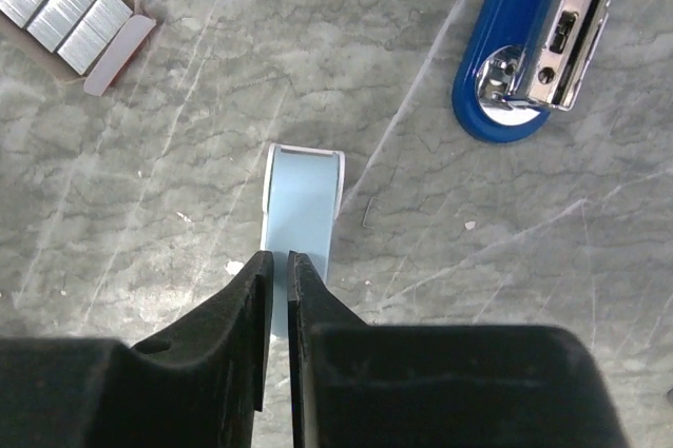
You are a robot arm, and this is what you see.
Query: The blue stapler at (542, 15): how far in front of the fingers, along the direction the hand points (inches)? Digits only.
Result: 2.3
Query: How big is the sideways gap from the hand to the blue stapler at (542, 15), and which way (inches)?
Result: 3.3 to the right
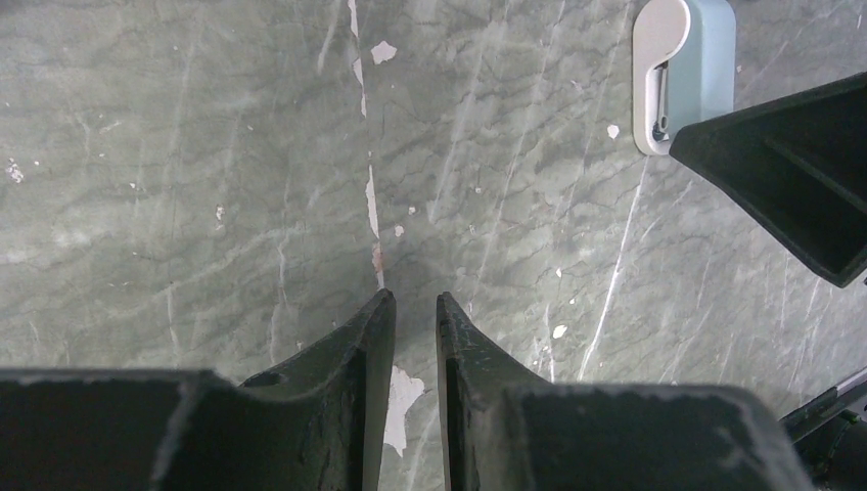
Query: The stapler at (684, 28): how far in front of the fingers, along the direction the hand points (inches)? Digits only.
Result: 4.0
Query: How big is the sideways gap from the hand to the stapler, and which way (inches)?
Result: 4.2 to the right
